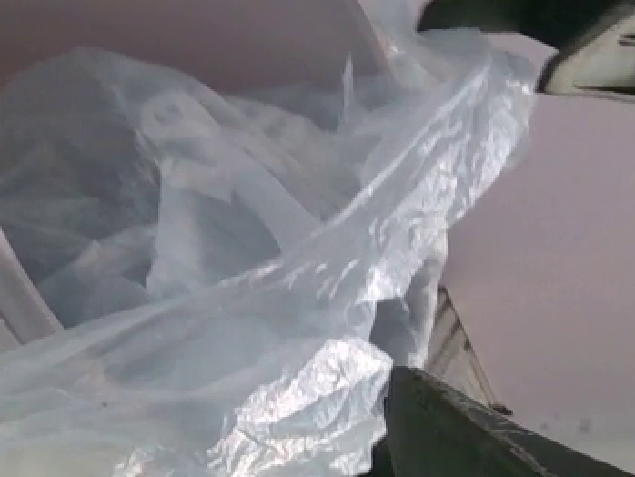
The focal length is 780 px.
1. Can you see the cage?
no
2. Using depth, how far is the bag seen at 195,412 from the surface at 55,428? Roughly is fine. Don't use digits.
four centimetres
